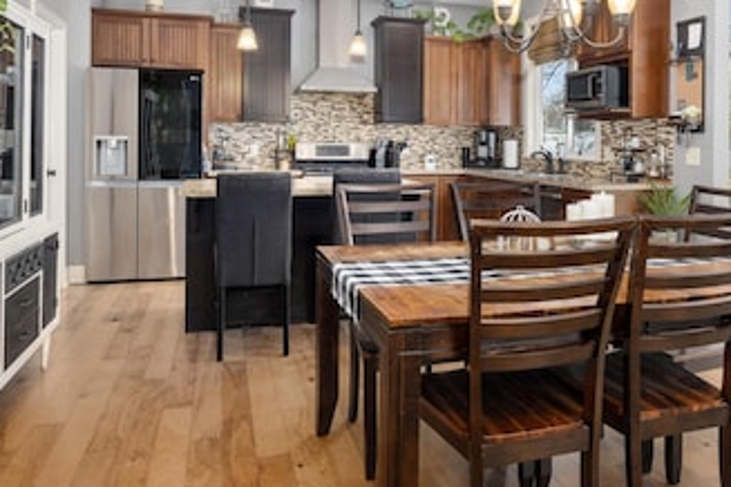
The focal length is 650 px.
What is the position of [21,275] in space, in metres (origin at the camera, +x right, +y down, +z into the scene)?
(-1.41, 0.11, 2.79)

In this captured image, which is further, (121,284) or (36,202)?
(121,284)

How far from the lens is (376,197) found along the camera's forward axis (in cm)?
378

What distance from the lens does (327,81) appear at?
20.1ft

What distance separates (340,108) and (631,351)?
5.24 m

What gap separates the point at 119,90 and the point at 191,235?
1.95 metres

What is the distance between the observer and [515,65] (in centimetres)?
653

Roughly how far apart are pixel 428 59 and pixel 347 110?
984mm

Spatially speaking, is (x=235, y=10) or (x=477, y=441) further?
(x=235, y=10)

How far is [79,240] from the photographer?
17.6 ft

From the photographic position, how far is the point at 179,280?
5550mm

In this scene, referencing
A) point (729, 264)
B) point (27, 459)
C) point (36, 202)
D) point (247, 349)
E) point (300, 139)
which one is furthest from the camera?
point (300, 139)

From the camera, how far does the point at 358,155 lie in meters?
6.55

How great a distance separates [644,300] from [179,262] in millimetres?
4381

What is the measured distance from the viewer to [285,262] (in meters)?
3.61

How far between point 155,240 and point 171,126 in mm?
940

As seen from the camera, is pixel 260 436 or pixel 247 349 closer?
pixel 260 436

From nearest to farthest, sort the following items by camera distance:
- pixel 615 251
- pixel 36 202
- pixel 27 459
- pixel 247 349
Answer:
pixel 615 251
pixel 27 459
pixel 36 202
pixel 247 349

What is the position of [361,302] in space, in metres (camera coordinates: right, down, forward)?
(-0.01, 0.16, 1.87)

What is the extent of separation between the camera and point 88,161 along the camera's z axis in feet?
17.0

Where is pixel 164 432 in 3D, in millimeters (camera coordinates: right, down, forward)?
(-794, 729, 2758)

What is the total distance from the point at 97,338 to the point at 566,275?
2.97 m

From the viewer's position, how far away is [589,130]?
18.7 ft
